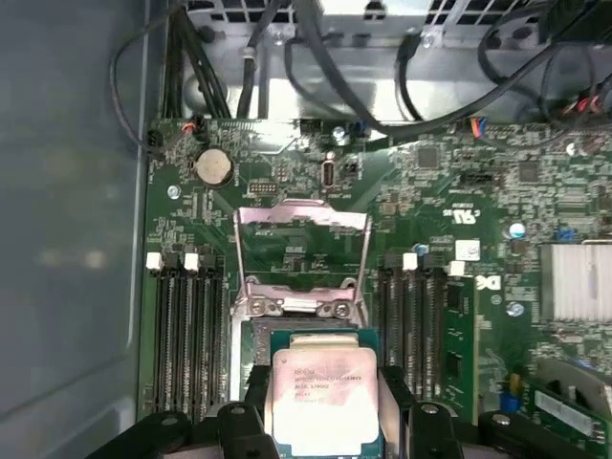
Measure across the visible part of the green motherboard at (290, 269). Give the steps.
True size ≈ 22.0 cm
Opposite edges: (146, 269), (547, 271)
Size in pixels = √((547 − 146)² + (271 − 269)²) = 401 px
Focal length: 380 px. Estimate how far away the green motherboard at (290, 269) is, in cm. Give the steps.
Distance from the camera = focal length × true size ÷ size in pixels = 380 × 22.0 ÷ 401 = 20.8 cm
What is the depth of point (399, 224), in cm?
21.6
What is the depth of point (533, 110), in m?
0.229
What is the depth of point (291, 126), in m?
0.221
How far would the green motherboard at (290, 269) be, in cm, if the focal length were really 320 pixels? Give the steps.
Distance from the camera = focal length × true size ÷ size in pixels = 320 × 22.0 ÷ 401 = 17.6 cm
